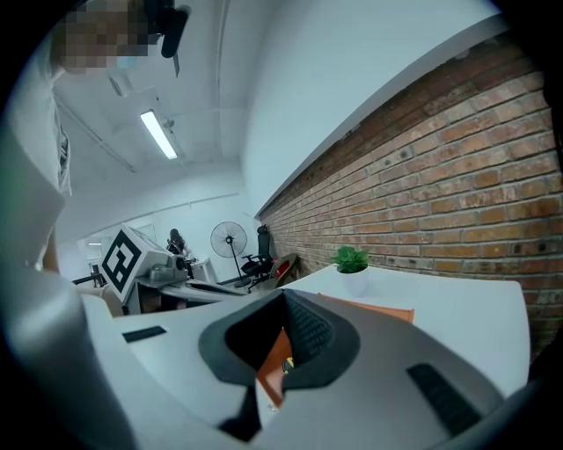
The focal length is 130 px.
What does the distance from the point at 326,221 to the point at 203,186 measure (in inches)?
125.39

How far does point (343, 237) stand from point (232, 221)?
2.578m

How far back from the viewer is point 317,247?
1201mm

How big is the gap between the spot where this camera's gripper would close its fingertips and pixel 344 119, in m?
0.707

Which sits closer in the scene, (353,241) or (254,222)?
(353,241)

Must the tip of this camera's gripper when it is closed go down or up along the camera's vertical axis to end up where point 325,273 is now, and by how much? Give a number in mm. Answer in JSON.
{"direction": "down", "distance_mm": 207}

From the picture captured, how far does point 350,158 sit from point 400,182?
312 mm

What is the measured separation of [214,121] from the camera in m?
1.976

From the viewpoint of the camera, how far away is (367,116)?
456mm

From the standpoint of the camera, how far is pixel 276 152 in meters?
1.201

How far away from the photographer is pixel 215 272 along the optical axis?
287.9 centimetres

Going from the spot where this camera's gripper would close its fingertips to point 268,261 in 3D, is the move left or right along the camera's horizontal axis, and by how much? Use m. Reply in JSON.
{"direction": "left", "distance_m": 0.245}

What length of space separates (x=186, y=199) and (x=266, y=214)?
2.061 m

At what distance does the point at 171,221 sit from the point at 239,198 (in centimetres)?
180.4

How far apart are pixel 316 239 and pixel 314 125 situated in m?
0.901

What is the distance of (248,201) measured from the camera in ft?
10.871

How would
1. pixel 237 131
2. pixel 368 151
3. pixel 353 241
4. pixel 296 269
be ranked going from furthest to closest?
pixel 237 131 → pixel 296 269 → pixel 353 241 → pixel 368 151

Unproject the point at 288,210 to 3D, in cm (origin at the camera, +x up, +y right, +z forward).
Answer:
(16.2, 7.9, 159.9)

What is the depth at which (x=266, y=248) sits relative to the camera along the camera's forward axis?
2.465 metres

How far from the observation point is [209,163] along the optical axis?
306.7 cm

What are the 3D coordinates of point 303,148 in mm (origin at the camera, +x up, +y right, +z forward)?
(511, 138, 820)

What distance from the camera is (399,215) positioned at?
48.9 cm

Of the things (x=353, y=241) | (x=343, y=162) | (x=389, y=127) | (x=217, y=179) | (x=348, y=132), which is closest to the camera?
(x=389, y=127)

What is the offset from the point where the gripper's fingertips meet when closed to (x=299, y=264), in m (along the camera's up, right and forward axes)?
(-0.468, 0.227, 1.562)

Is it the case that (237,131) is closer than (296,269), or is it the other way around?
(296,269)

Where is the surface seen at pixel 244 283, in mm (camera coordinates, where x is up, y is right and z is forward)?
(-1326, -851, 2748)

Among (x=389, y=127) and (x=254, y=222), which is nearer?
(x=389, y=127)
